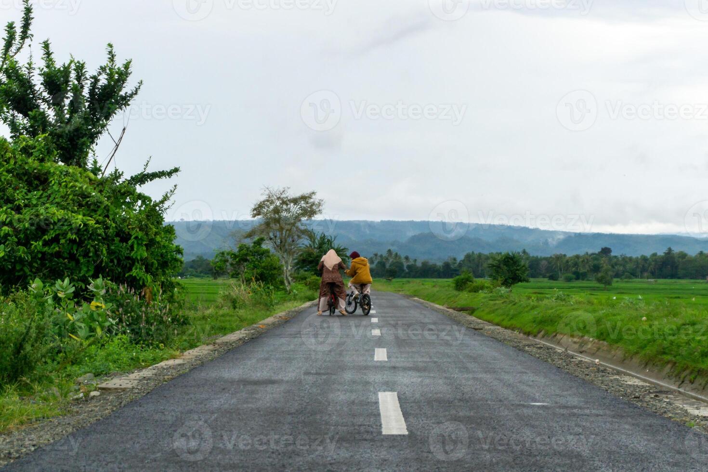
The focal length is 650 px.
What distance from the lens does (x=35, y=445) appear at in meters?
5.49

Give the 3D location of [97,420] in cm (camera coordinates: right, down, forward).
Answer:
(-256, 184, 643)

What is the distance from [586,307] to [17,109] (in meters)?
23.4

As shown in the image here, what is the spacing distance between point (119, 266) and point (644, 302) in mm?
14414

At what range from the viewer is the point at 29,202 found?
1339 centimetres

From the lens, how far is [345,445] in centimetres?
540

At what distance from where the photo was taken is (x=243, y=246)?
3869 centimetres

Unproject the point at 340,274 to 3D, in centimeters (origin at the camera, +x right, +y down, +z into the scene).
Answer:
(-50, 139, 2353)

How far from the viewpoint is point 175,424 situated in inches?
243

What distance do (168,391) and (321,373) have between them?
7.69 feet

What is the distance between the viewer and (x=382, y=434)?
5.79 metres

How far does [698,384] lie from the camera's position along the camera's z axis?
28.6 ft

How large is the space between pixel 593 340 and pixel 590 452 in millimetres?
8344

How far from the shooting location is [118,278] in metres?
14.1

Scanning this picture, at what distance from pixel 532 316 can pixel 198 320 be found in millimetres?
9850

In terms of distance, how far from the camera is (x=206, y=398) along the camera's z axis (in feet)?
24.7

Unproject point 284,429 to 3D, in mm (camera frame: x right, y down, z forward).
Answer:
(-638, 1785, 5965)

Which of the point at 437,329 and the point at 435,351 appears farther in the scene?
the point at 437,329

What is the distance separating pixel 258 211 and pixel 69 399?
2484 inches

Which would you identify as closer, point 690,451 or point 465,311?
point 690,451

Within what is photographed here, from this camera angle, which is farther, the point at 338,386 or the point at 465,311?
the point at 465,311

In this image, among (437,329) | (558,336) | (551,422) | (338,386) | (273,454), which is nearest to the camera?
(273,454)

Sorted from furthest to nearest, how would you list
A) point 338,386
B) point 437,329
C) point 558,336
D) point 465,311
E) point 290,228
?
point 290,228 > point 465,311 > point 437,329 > point 558,336 > point 338,386
